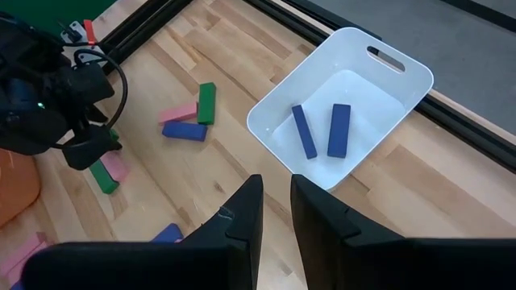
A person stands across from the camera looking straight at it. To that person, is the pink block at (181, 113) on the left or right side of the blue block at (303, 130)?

right

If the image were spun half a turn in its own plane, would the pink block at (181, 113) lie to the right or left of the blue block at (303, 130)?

right

